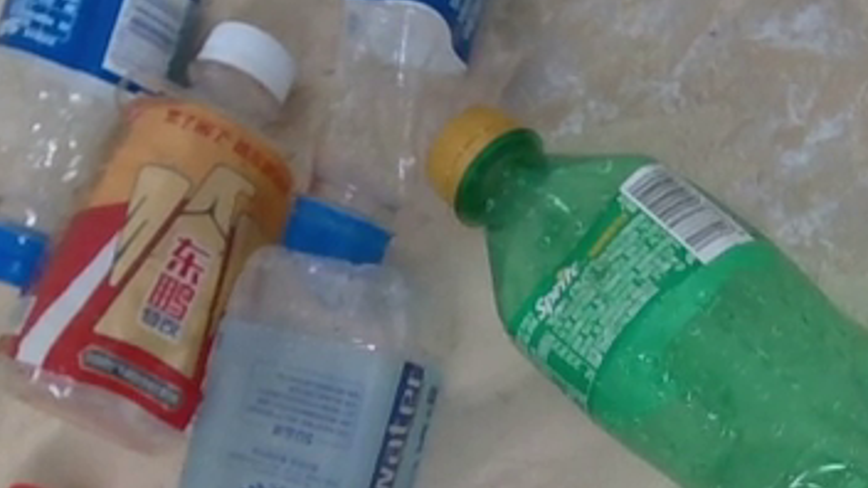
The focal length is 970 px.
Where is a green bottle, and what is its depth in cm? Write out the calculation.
Pixel: (721, 361)
Endpoints: (595, 420), (769, 242)
Span in the image = √((769 - 595)² + (420 - 242)²) = 249 px
Physical span ≈ 5.8 cm
Depth = focal length · physical span / span in the image = 970 · 5.8 / 249 = 22.6 cm
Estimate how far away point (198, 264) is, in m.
0.279
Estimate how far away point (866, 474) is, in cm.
20.0
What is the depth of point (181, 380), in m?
0.278
